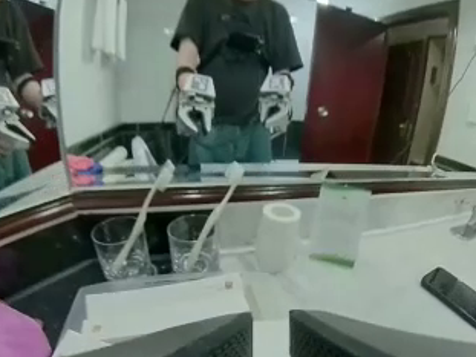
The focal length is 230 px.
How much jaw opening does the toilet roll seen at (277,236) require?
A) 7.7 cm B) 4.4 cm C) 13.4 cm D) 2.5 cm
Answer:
A
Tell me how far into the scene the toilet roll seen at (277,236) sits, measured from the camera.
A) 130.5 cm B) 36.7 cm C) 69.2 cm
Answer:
B
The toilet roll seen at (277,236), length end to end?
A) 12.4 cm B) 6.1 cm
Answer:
A
